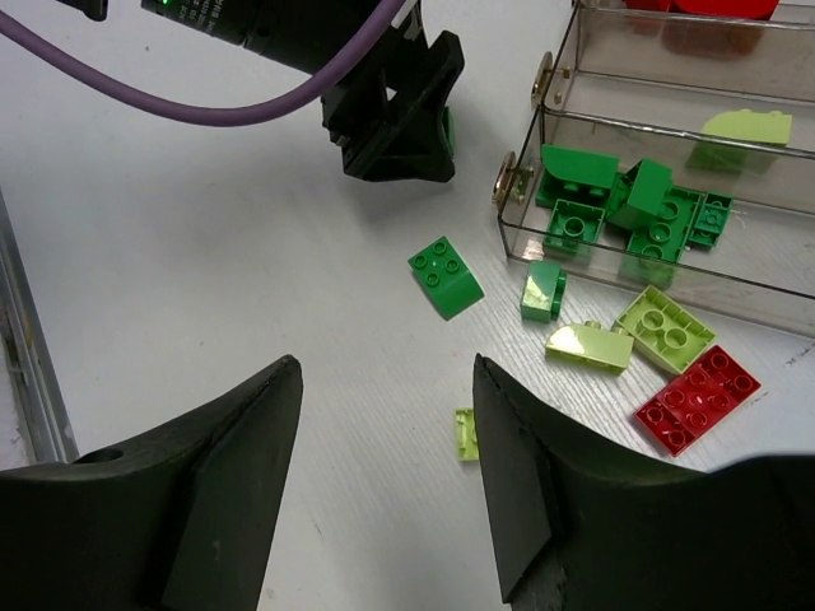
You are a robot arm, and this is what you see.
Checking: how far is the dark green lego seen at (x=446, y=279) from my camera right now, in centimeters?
Depth: 34.0 centimeters.
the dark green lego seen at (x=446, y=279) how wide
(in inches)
It's about 1.3 inches across.
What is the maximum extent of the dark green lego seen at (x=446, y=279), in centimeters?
Somewhere around 5.0 centimeters.
